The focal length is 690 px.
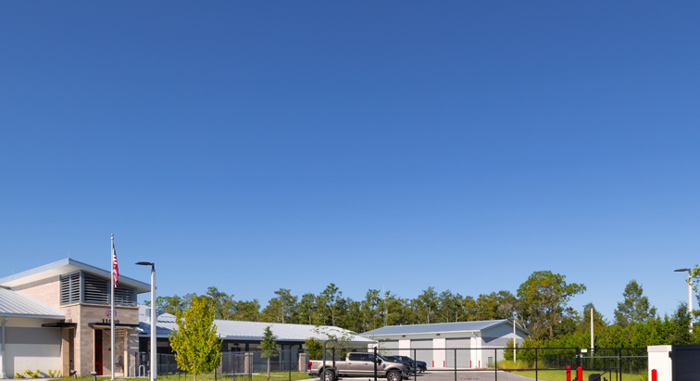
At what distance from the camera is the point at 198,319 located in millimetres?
22132

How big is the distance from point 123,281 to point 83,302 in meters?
3.02

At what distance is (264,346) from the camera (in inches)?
1938

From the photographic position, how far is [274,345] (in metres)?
51.7

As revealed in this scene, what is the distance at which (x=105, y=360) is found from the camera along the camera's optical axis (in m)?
41.8

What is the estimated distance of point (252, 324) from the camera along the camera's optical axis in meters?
61.5

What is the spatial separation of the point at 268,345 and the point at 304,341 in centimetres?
1139

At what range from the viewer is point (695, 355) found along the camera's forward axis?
23.8m

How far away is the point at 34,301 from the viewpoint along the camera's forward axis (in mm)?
43386

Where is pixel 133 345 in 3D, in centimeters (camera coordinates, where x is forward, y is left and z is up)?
(4309, 1379, -986)

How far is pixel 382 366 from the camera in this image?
37.5 meters

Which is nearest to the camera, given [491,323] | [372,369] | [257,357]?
[372,369]

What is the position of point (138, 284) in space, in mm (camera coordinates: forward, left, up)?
(43751, 13628, -6033)

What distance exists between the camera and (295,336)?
198 feet

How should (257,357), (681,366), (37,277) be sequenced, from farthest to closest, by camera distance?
1. (257,357)
2. (37,277)
3. (681,366)

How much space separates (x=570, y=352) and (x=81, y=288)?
33.8 metres

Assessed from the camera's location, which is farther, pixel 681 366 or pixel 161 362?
pixel 161 362

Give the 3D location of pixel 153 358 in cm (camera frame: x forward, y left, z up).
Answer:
(2709, 789, -672)

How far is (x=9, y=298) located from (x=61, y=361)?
565 centimetres

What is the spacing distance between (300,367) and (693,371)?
32.1 m

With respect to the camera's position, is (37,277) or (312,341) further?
(312,341)

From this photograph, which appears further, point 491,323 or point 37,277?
point 491,323

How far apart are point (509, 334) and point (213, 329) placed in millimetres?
53441
